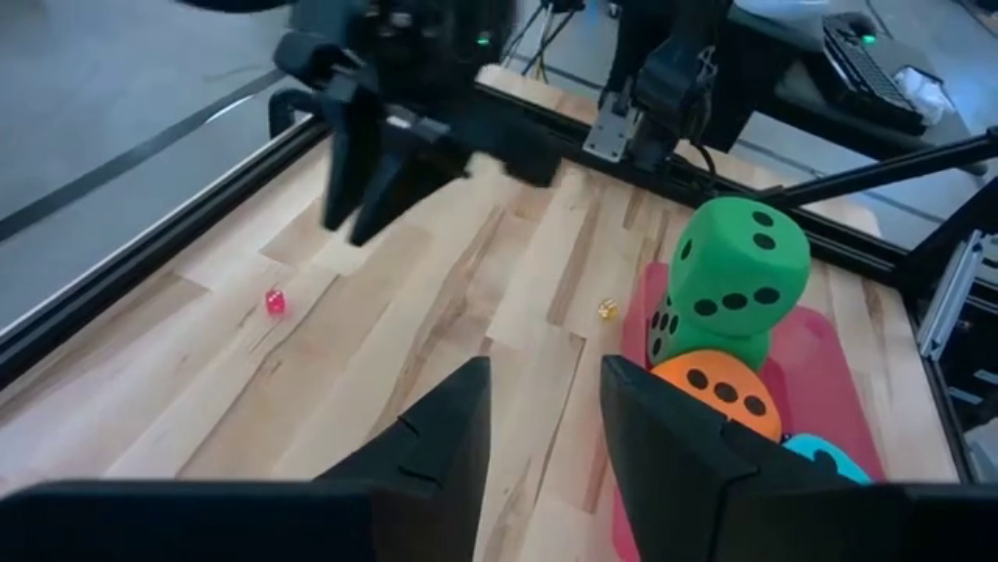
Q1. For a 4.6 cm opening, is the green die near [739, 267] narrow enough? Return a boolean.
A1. false

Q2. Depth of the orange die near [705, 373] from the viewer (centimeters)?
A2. 37.0 cm

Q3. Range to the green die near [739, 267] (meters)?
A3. 0.342 m

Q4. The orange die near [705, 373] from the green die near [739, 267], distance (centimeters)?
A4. 8.3 cm

